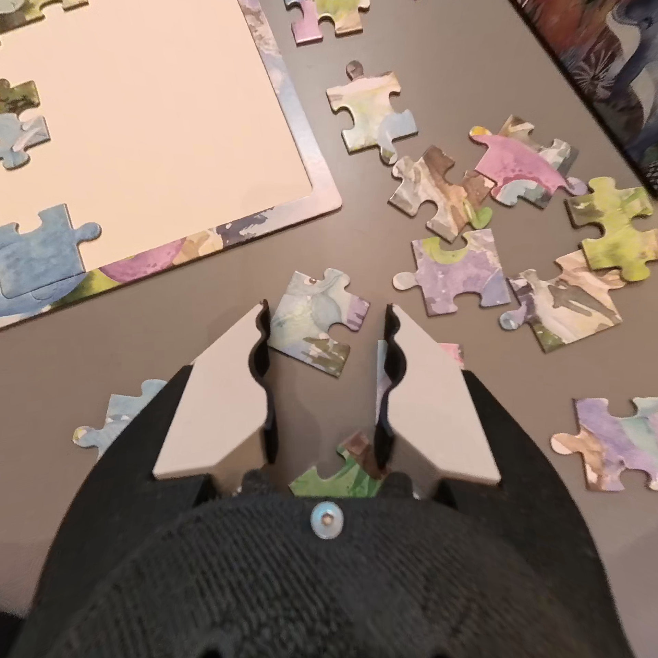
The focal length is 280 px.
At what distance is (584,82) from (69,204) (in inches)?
12.61

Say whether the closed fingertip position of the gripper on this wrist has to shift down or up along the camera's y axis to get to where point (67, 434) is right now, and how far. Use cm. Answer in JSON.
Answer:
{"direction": "down", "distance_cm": 7.0}

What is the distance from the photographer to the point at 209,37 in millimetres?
182

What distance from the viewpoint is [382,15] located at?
0.605ft

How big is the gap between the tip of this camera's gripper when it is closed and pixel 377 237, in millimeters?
50

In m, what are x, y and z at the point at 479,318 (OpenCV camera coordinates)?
(0.084, -0.006, 0.154)

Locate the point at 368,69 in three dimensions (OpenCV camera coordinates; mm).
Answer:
(26, -168, 178)

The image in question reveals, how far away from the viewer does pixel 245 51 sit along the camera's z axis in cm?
18.0

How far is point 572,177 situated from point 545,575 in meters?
0.210

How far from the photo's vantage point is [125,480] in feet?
0.194

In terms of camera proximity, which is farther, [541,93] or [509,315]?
[541,93]

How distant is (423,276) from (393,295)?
0.020 metres

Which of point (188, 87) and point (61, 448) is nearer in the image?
point (61, 448)

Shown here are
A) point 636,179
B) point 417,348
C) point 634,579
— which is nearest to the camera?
point 417,348

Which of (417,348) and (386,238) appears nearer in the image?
(417,348)

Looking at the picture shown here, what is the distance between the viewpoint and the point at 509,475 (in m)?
0.061

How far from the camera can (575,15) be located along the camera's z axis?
0.532ft

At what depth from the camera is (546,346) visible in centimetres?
15.0

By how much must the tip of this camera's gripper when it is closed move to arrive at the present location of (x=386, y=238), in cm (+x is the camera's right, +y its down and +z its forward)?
(3.4, -3.9, 1.0)

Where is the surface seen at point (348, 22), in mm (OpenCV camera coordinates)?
(13, -202, 182)

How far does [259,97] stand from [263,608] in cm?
23.4

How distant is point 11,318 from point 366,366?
0.199 meters

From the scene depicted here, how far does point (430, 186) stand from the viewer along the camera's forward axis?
165 mm

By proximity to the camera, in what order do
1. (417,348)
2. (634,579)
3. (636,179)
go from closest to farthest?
(417,348) < (634,579) < (636,179)

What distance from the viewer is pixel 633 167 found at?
165mm

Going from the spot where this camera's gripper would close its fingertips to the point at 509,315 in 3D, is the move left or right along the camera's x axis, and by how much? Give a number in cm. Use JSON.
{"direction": "right", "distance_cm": 10.0}
